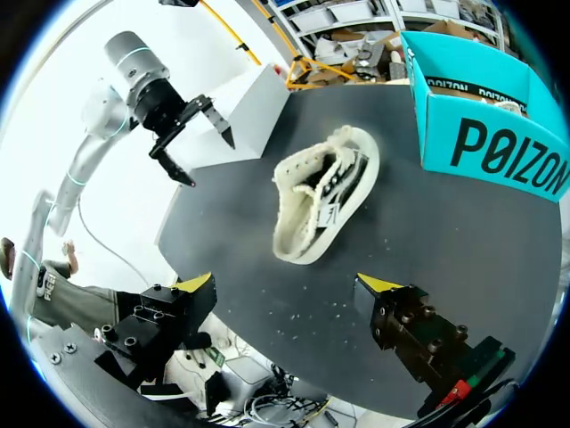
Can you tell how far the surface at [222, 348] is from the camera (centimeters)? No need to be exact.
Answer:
Roughly 109 cm
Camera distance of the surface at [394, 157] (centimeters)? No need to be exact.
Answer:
Roughly 29 cm
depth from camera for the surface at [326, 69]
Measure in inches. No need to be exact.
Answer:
Roughly 68 in
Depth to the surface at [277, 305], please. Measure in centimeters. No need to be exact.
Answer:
Roughly 30 cm
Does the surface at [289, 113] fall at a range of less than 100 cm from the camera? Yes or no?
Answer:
Yes
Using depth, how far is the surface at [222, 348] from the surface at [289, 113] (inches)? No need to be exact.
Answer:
Roughly 60 in
